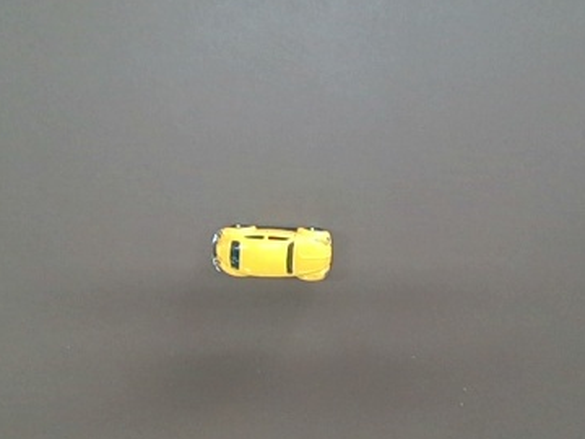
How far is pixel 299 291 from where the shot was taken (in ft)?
1.979

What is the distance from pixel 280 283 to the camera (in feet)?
1.975

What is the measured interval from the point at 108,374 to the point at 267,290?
182mm

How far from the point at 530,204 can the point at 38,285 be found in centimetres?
47.4

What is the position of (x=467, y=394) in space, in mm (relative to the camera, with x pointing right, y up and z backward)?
(172, -173, -616)

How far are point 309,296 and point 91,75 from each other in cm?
28.6

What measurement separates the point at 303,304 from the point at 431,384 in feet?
0.494

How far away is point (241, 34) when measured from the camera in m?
0.566

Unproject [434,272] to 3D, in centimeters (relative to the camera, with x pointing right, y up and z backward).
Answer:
(13.5, -5.1, -59.8)

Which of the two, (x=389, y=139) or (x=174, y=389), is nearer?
(x=389, y=139)

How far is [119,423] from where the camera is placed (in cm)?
62.7

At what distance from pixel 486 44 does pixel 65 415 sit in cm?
53.8

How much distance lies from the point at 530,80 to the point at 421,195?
0.458 ft

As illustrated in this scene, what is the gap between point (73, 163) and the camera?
0.586 m

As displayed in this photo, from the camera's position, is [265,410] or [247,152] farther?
[265,410]

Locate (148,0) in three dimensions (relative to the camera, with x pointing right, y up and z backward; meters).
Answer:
(-0.127, 0.193, -0.562)

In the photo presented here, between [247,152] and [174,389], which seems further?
[174,389]

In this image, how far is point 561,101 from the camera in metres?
0.571

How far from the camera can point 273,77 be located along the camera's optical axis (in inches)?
22.50

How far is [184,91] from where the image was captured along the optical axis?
0.575 metres

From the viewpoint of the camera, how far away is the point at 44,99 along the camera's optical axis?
0.577 metres
